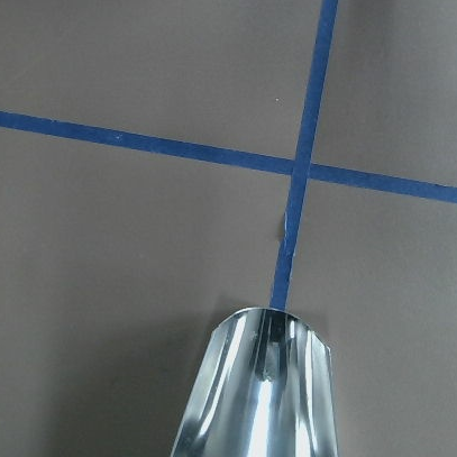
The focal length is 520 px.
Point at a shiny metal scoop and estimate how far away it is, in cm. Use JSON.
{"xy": [259, 400], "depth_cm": 30.4}
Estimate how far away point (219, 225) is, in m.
0.329
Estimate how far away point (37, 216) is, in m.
0.330
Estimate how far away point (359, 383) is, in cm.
32.4
